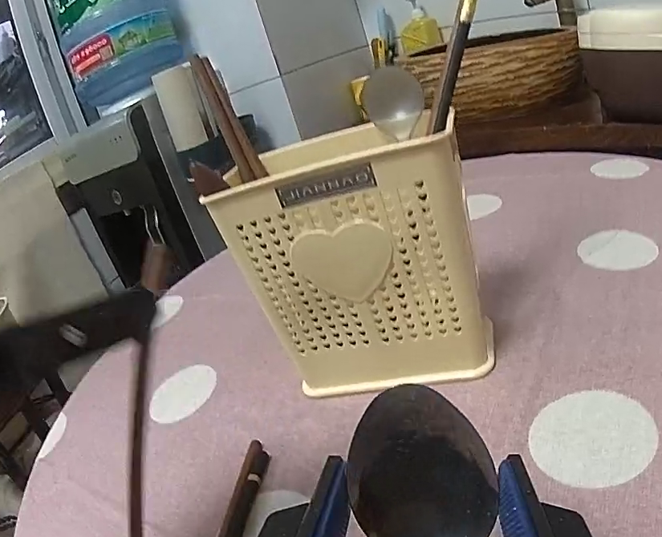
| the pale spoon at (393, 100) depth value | 11 inches |
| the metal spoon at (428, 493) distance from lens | 4 inches |
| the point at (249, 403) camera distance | 14 inches |
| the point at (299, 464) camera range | 11 inches |
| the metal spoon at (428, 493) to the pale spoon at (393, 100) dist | 9 inches |
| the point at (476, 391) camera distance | 11 inches |
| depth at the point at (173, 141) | 37 inches |
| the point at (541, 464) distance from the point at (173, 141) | 36 inches |
